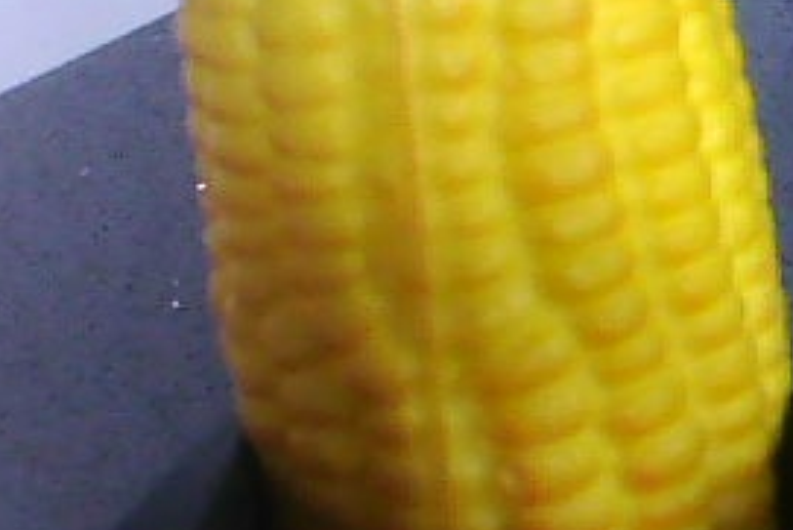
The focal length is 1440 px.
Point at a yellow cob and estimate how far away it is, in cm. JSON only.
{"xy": [490, 226], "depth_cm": 9.4}
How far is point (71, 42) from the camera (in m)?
0.655
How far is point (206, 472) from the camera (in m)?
0.105
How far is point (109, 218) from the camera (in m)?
0.601
